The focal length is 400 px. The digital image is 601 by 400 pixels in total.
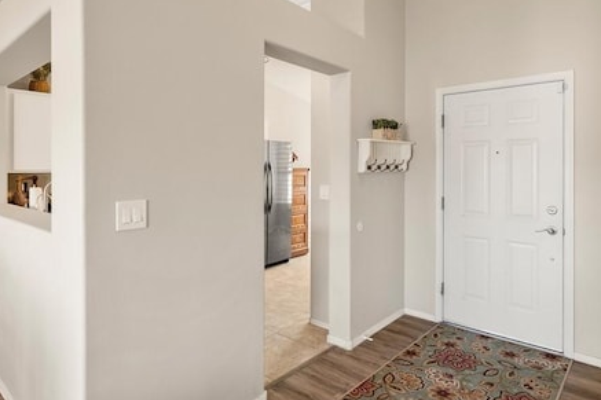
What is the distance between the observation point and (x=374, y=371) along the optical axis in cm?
286

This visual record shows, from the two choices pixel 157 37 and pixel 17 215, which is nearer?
pixel 157 37

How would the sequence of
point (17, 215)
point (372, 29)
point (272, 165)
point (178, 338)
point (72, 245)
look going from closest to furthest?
point (72, 245) < point (178, 338) < point (17, 215) < point (372, 29) < point (272, 165)

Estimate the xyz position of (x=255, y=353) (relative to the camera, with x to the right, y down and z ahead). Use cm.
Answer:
(-26, 89, 243)

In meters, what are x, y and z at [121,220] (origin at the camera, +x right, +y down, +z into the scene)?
(-0.78, 0.08, 1.79)

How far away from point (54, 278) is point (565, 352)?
3393 mm

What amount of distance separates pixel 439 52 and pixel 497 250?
1.83 meters

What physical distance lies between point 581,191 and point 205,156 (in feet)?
8.86

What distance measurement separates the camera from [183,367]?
82.1 inches

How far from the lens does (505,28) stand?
3076mm

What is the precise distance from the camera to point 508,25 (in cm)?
306

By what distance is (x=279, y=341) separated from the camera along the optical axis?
11.1 ft

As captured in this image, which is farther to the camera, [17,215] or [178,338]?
[17,215]

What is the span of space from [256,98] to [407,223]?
2136mm

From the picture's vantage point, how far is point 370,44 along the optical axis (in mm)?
3243

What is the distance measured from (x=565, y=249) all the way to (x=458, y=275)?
35.2 inches

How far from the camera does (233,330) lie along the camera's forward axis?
90.6 inches

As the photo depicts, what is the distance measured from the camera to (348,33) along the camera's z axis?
9.83ft

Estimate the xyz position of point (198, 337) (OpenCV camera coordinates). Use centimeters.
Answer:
(-52, 70, 214)

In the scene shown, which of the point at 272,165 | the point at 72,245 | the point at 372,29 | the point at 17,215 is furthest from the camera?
the point at 272,165

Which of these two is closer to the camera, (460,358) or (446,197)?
(460,358)

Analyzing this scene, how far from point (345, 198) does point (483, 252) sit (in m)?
1.32

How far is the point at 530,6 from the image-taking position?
295cm
